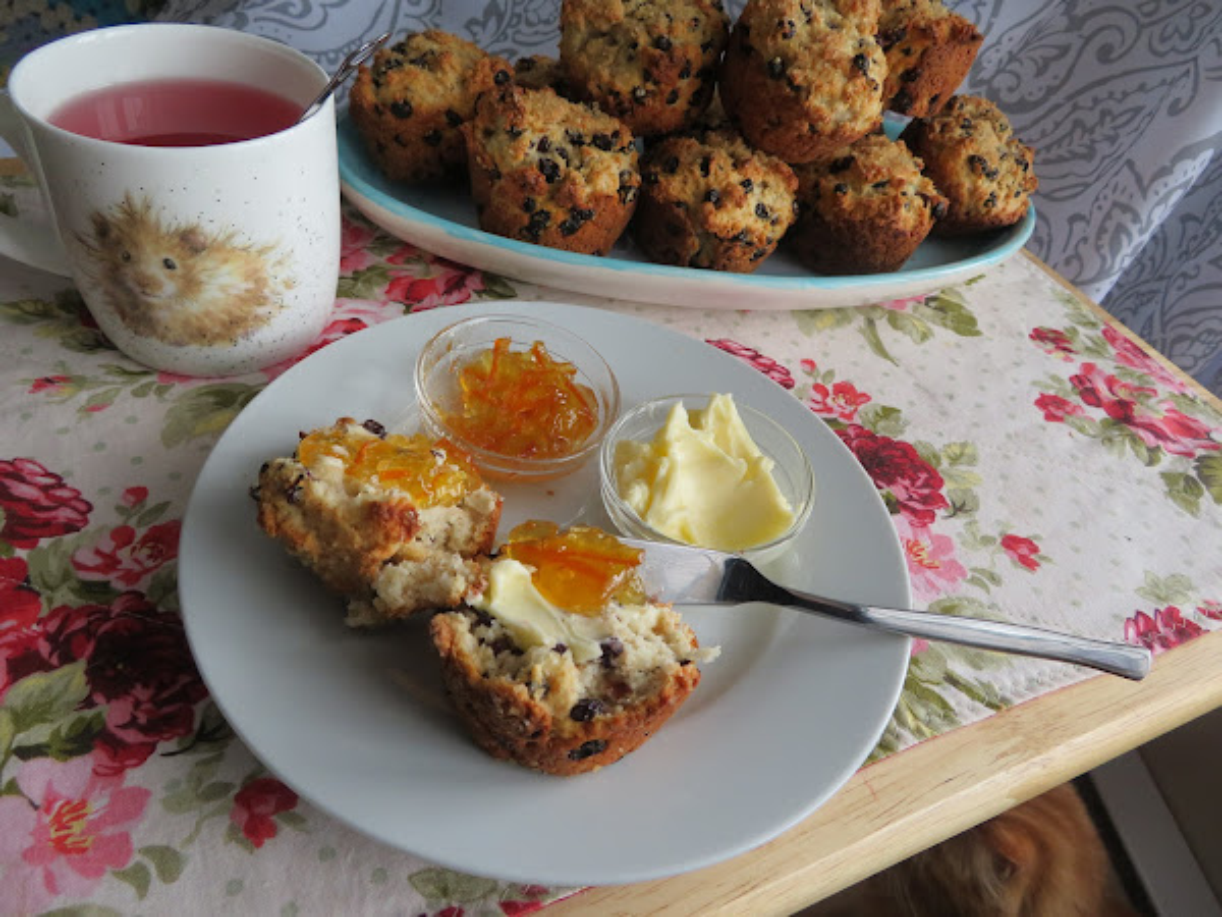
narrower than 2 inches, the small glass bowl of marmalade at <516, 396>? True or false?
False.
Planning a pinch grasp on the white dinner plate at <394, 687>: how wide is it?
7.6 inches.
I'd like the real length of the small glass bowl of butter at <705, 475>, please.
2.7 inches.
